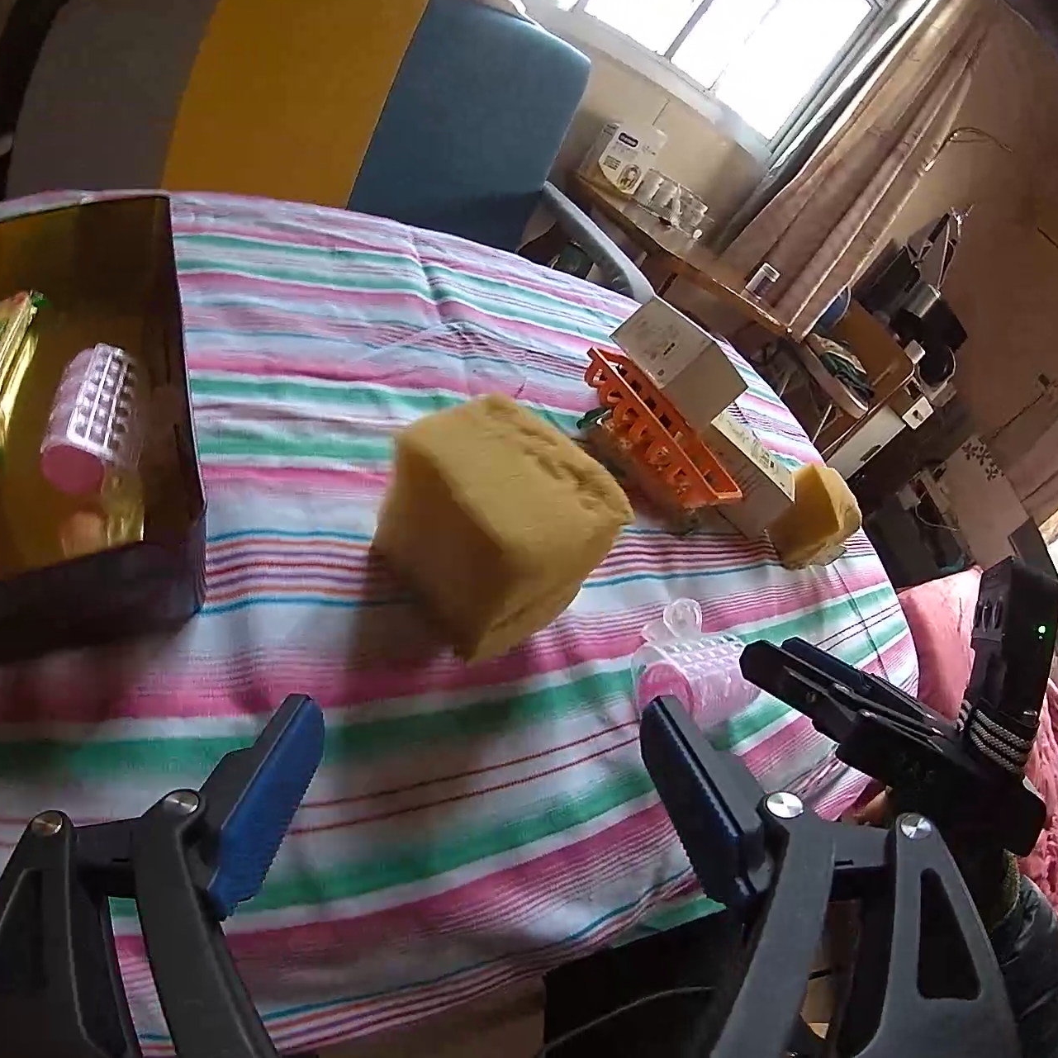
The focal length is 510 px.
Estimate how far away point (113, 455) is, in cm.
13.9
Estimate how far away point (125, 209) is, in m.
0.198
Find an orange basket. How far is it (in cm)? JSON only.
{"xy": [645, 422], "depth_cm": 29.3}
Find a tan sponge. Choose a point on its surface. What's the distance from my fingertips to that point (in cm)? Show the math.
Where the fingertips would meet: pixel (479, 693), depth ~ 13.1 cm
Tan sponge: pixel (498, 515), depth ~ 14.8 cm
Forward = object depth - fingertip depth = 14.8 - 13.1 = 1.7 cm
Right of the fingertips ~ 0.6 cm
Down from the fingertips ~ -4.8 cm
Distance = sqrt(forward**2 + right**2 + down**2) = sqrt(1.7**2 + 0.6**2 + (-4.8)**2) = 5.1 cm
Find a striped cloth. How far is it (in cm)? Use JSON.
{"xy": [480, 832], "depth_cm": 15.8}
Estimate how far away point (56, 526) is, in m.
0.147
